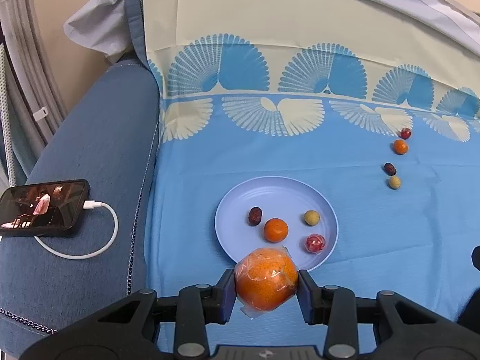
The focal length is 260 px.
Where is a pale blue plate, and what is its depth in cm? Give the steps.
Pixel: (238, 200)
Opposite edges: (215, 214), (339, 228)
Size in the image = sqrt((339 - 215)^2 + (228 - 214)^2) = 125 px
Physical size: about 20.4 cm
Depth = focal length * physical size / size in the image = 260 * 20.4 / 125 = 42.4 cm
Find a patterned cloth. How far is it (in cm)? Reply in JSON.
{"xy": [431, 224], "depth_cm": 44.5}
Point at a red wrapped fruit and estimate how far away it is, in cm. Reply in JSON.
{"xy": [315, 243], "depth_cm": 38.6}
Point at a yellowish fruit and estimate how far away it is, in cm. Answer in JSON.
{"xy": [311, 217], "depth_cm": 42.3}
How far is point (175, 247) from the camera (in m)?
0.39
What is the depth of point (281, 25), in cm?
52.2
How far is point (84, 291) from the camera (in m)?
0.21
